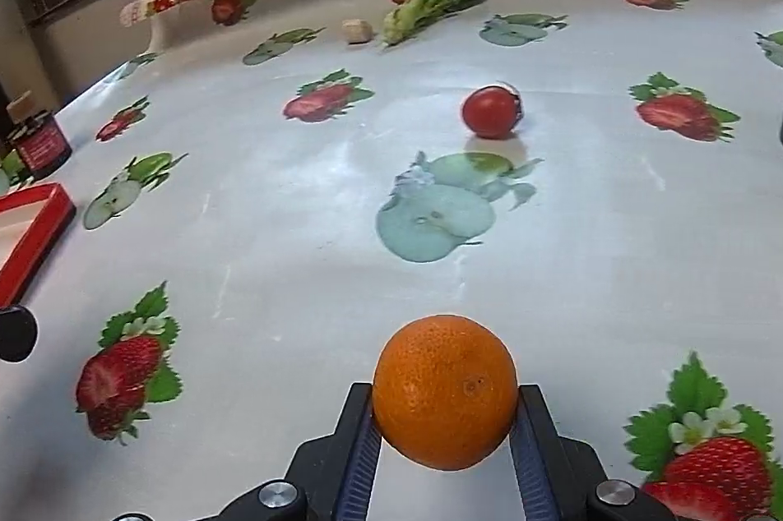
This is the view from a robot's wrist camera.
Where should a robot be, right or left of the red-rimmed tray at (18, 217), to push it away from the side edge of the picture it's nearest?
Answer:
left
If the two vertical halves of the frame changed places, would the part of the red-rimmed tray at (18, 217) be found to the left of the centre line?
Answer:
no
